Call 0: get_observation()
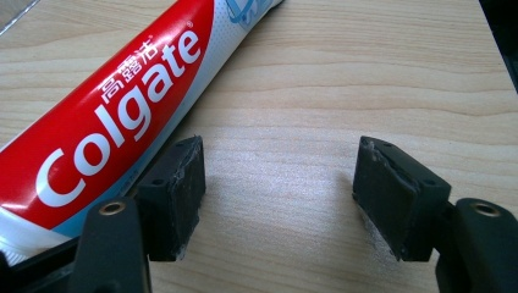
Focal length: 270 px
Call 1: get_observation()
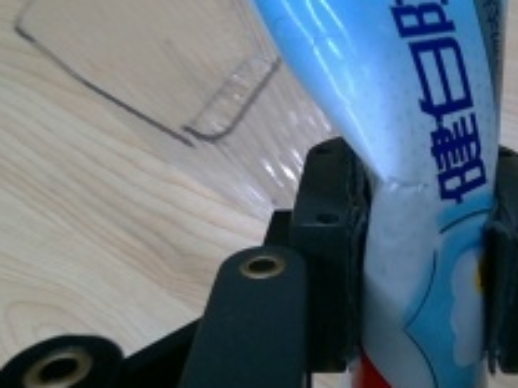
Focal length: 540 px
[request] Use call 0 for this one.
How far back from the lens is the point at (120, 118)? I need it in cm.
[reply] 8.1cm
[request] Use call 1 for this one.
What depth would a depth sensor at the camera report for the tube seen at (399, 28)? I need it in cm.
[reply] 7.2cm
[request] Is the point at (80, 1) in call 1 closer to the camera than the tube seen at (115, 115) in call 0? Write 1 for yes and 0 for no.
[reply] 0
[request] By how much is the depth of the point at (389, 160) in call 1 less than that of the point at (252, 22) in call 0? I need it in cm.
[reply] 5.4cm
